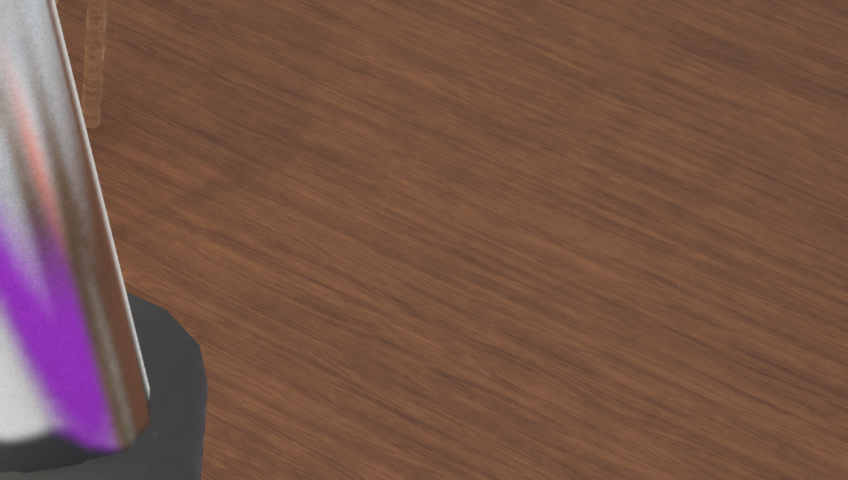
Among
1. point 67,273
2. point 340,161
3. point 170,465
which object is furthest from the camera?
point 340,161

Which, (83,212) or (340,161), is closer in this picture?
(83,212)

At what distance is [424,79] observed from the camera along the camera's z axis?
2591mm

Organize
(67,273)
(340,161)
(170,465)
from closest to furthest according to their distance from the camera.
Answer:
(67,273), (170,465), (340,161)

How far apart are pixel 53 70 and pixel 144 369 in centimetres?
12.5

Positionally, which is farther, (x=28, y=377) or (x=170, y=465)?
(x=170, y=465)

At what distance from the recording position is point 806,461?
2.06 m

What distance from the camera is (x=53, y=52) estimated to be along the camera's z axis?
374 mm

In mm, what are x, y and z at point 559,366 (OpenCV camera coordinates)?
(190, 177, 2108)

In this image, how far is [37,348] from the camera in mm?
406

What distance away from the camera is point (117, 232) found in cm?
214.6

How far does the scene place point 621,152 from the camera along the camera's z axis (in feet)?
8.32

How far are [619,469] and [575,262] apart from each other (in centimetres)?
41.1

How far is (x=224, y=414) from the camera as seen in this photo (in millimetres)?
1922

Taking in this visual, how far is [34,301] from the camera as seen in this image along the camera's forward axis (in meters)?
0.40

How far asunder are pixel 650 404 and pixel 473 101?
27.89 inches

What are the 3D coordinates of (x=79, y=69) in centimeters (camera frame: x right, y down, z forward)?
(-55.5, -27.5, 242.5)

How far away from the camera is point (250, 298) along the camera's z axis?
2095 millimetres

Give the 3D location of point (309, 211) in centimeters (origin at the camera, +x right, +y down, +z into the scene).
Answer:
(-17.2, -4.3, 226.3)

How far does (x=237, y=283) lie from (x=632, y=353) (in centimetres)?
57.1

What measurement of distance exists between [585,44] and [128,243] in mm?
1033

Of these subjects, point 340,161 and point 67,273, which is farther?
point 340,161

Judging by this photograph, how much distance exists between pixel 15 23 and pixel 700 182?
7.315 ft
